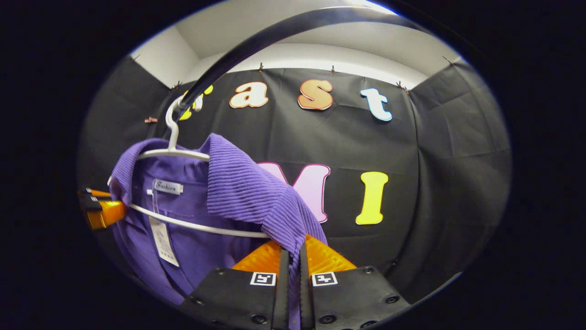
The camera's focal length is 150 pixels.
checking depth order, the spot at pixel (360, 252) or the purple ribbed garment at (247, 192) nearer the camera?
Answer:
the purple ribbed garment at (247, 192)
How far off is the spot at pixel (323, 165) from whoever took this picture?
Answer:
The depth is 25.9 inches.
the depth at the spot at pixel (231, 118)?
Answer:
27.4 inches.
